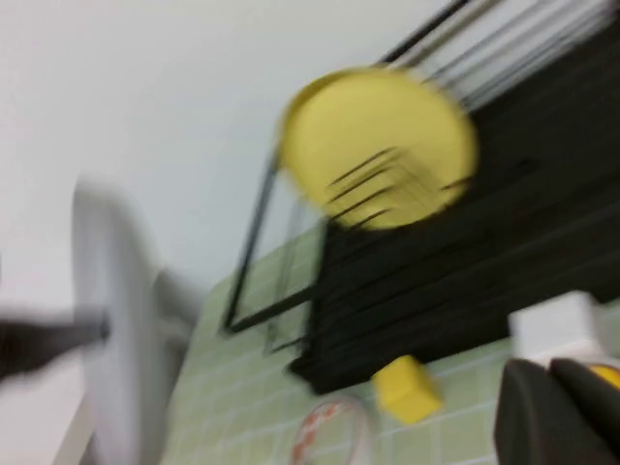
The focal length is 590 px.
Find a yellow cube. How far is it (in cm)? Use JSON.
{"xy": [406, 388], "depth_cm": 47.6}
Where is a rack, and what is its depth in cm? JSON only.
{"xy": [465, 272], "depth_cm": 50.4}
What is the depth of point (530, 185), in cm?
37.7
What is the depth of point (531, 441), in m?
0.095
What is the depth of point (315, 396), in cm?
59.0
